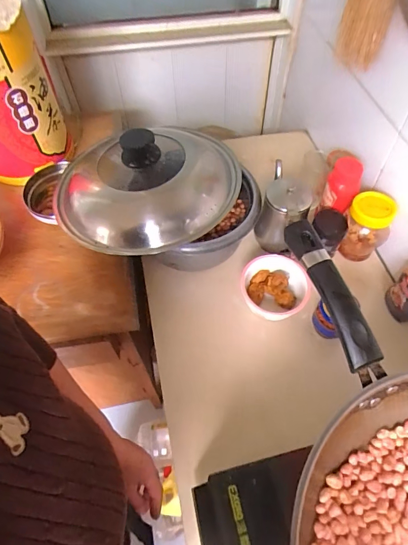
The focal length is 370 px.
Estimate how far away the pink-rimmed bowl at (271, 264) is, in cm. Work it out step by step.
Edges: (240, 287), (311, 287)
Real size ≈ 13.1 cm
Size in pixels = 311 - 240 = 71 px
Depth = focal length · real size / size in pixels = 370 · 13.1 / 71 = 68.3 cm
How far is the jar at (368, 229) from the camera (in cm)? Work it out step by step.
Edges: (379, 191), (354, 261)
Real size ≈ 14.8 cm
Size in pixels = √((379 - 354)² + (261 - 191)²) = 74 px
Depth = focal length · real size / size in pixels = 370 · 14.8 / 74 = 74.0 cm
